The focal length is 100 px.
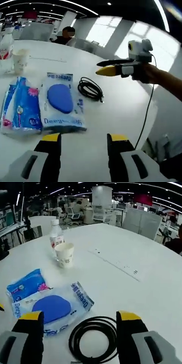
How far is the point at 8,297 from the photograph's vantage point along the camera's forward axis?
9.44 inches

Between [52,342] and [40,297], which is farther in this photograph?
[40,297]

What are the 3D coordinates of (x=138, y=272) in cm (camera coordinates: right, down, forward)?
(19.9, 0.0, 36.9)

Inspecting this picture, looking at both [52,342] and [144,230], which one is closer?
[52,342]

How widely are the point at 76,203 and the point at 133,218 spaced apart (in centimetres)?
384.4

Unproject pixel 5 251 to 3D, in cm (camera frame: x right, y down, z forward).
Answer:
(-59.9, -14.9, 46.9)

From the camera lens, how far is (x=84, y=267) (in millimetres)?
380

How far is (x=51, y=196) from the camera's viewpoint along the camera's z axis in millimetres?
3839

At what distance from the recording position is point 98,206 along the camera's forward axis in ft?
9.88

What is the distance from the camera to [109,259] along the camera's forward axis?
0.43m

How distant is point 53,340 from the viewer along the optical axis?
172 millimetres

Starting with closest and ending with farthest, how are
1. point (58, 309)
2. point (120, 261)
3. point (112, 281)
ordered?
point (58, 309)
point (112, 281)
point (120, 261)

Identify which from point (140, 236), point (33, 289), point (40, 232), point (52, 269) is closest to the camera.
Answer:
point (33, 289)

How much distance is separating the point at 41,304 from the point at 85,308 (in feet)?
0.39

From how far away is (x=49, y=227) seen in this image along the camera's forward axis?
2044 mm

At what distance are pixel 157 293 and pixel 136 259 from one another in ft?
0.70

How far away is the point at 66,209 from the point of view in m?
3.59

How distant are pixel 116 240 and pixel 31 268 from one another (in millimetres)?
552

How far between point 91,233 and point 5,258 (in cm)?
66.5

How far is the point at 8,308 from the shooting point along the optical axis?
8.27 inches

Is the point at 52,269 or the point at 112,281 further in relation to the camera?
the point at 52,269

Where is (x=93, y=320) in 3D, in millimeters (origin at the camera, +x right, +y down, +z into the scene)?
(10, 116, 214)

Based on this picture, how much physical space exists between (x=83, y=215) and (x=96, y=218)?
943mm
